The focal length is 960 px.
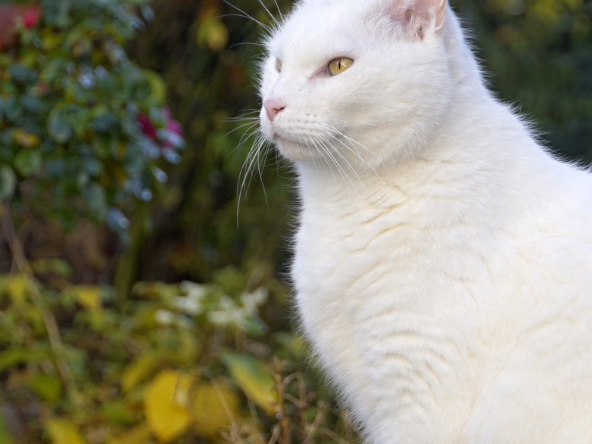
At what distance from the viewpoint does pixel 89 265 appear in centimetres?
371

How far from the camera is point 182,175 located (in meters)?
5.06

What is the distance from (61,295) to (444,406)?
1948 millimetres

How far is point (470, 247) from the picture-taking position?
1.78 meters

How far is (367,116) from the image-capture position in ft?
6.18

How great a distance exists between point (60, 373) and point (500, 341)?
1876 mm

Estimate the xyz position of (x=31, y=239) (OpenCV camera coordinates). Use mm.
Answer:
(-1009, 65, 3606)

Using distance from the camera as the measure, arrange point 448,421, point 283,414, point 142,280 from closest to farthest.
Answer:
point 448,421, point 283,414, point 142,280

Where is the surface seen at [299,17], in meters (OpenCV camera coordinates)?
(0.01, -0.43, 2.07)

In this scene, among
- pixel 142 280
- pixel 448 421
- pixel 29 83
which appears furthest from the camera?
pixel 142 280

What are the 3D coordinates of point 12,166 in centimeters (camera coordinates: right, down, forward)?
(-75, -15, 251)

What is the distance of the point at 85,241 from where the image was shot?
145 inches

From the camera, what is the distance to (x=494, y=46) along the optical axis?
6661 millimetres

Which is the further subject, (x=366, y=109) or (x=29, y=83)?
(x=29, y=83)

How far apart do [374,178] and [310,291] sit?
0.84 feet

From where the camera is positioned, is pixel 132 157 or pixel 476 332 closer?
pixel 476 332

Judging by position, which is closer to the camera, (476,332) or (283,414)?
(476,332)

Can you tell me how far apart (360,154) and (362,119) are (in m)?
0.07

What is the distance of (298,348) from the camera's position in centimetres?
344

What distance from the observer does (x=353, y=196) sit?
1935 mm

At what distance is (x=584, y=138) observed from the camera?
7.57m

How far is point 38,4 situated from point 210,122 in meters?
2.65

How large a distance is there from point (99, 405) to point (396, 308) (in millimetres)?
1757
